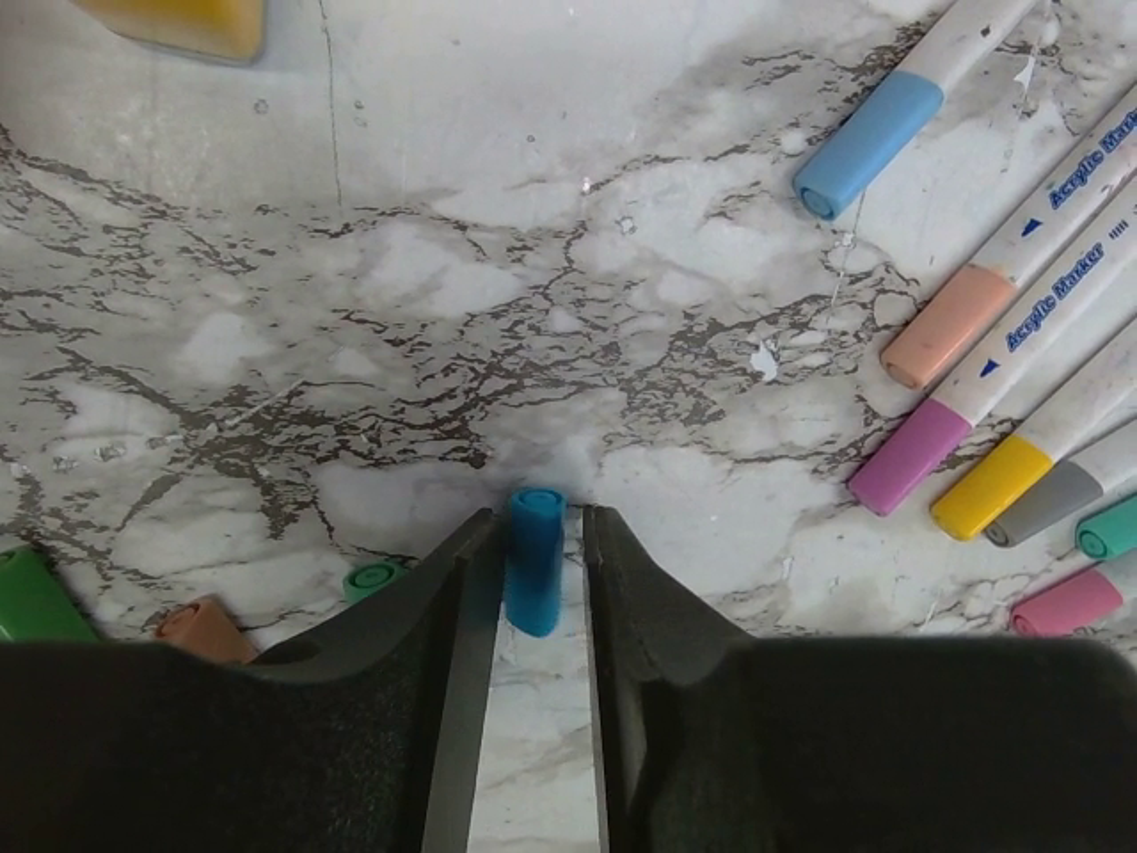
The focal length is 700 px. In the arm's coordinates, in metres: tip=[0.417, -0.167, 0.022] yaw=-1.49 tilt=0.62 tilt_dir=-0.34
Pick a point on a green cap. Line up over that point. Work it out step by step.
Green cap: at (38, 612)
Where the gripper would land: (541, 522)
Offset right in the picture ~ -0.093 m
Offset up in the picture ~ -0.005 m
Picture right, in the arm's axes = (cos(yaw), sin(yaw)) = (cos(-1.49), sin(-1.49)) = (0.081, -0.997)
Picture up, in the arm's axes = (-sin(yaw), cos(yaw)) = (0.997, 0.081)
Move = offset right * picture right + offset up * picture up = -0.093 * (0.081, -0.997) + (-0.005) * (0.997, 0.081) = (-0.013, 0.092) m
New position = tip + move = (0.417, -0.167) + (-0.013, 0.092) = (0.404, -0.075) m
Length of the move = sqrt((-0.013)**2 + 0.092**2) = 0.093 m
Lined up before the move (within 0.02 m)? 0.093 >= 0.02, so no
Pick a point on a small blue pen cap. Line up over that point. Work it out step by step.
Small blue pen cap: at (901, 105)
Where the gripper would land: (541, 522)
Offset right in the picture ~ 0.073 m
Offset up in the picture ~ 0.083 m
Picture right, in the arm's axes = (cos(yaw), sin(yaw)) = (cos(-1.49), sin(-1.49)) = (0.081, -0.997)
Picture up, in the arm's axes = (-sin(yaw), cos(yaw)) = (0.997, 0.081)
Move = offset right * picture right + offset up * picture up = 0.073 * (0.081, -0.997) + 0.083 * (0.997, 0.081) = (0.089, -0.066) m
New position = tip + move = (0.417, -0.167) + (0.089, -0.066) = (0.506, -0.233) m
Length of the move = sqrt(0.089**2 + (-0.066)**2) = 0.111 m
Lined up before the move (within 0.02 m)? 0.111 >= 0.02, so no
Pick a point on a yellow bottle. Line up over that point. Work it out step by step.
Yellow bottle: at (206, 27)
Where the gripper would land: (541, 522)
Offset right in the picture ~ -0.049 m
Offset up in the picture ~ 0.086 m
Picture right, in the arm's axes = (cos(yaw), sin(yaw)) = (cos(-1.49), sin(-1.49)) = (0.081, -0.997)
Picture up, in the arm's axes = (-sin(yaw), cos(yaw)) = (0.997, 0.081)
Move = offset right * picture right + offset up * picture up = -0.049 * (0.081, -0.997) + 0.086 * (0.997, 0.081) = (0.082, 0.056) m
New position = tip + move = (0.417, -0.167) + (0.082, 0.056) = (0.499, -0.111) m
Length of the move = sqrt(0.082**2 + 0.056**2) = 0.099 m
Lined up before the move (within 0.02 m)? 0.099 >= 0.02, so no
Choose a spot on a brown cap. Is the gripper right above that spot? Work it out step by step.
Brown cap: at (199, 626)
Where the gripper would land: (541, 522)
Offset right in the picture ~ -0.068 m
Offset up in the picture ~ -0.013 m
Picture right, in the arm's axes = (cos(yaw), sin(yaw)) = (cos(-1.49), sin(-1.49)) = (0.081, -0.997)
Picture up, in the arm's axes = (-sin(yaw), cos(yaw)) = (0.997, 0.081)
Move = offset right * picture right + offset up * picture up = -0.068 * (0.081, -0.997) + (-0.013) * (0.997, 0.081) = (-0.018, 0.067) m
New position = tip + move = (0.417, -0.167) + (-0.018, 0.067) = (0.399, -0.100) m
Length of the move = sqrt((-0.018)**2 + 0.067**2) = 0.069 m
Lined up (within 0.02 m)? 0.069 >= 0.02, so no
